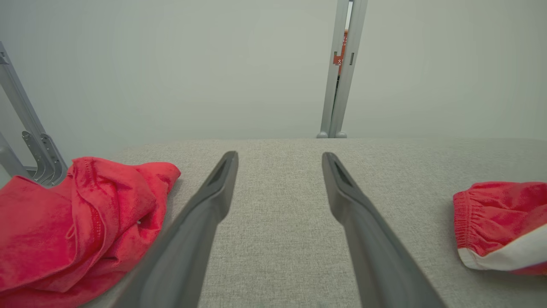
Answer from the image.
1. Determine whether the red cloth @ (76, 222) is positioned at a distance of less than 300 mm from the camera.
Yes
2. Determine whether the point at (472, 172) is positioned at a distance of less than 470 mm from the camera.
Yes
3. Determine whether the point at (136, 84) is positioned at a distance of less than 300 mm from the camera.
No
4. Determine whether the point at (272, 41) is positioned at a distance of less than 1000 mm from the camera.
Yes
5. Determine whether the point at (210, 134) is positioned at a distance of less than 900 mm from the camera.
Yes
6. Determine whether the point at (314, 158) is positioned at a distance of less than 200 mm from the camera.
No
